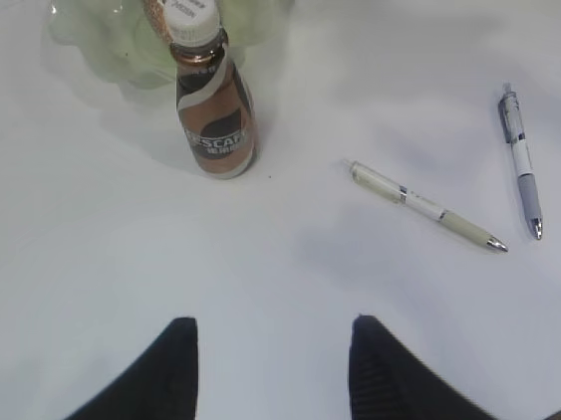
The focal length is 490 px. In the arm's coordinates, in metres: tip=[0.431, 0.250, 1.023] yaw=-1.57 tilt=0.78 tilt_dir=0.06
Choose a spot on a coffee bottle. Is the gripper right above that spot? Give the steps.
Coffee bottle: at (215, 111)
Going straight down, the gripper lands at: (285, 408)
Offset right in the image: about -0.046 m
Offset up in the image: about 0.187 m
Image right, in the arm's axes = (cos(yaw), sin(yaw)) = (cos(-1.57), sin(-1.57)) = (0.001, -1.000)
Image up, in the arm's axes = (-sin(yaw), cos(yaw)) = (1.000, 0.001)
Move = offset right * image right + offset up * image up = -0.046 * (0.001, -1.000) + 0.187 * (1.000, 0.001) = (0.187, 0.046) m
Goal = tip + move = (0.431, 0.250) + (0.187, 0.046) = (0.618, 0.296) m
Length of the move = sqrt(0.187^2 + 0.046^2) = 0.193 m
Lined up (within 0.02 m)? 0.193 >= 0.02, so no
